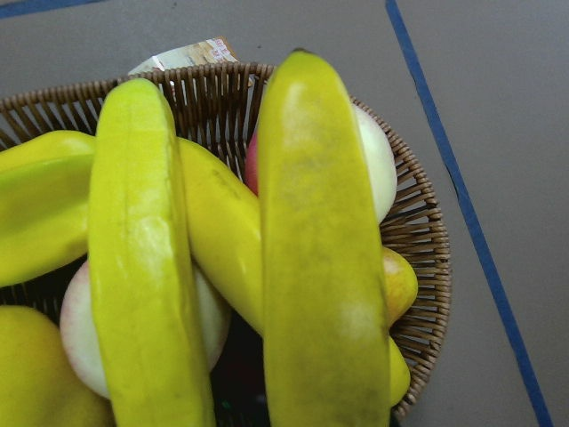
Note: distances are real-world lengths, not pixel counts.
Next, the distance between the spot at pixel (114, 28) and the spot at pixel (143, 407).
I get 24.6 cm.

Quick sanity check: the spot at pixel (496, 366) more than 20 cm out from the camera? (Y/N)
Y.

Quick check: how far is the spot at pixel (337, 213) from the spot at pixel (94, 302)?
Around 9.2 cm.

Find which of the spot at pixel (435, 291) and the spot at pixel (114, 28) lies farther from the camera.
the spot at pixel (114, 28)

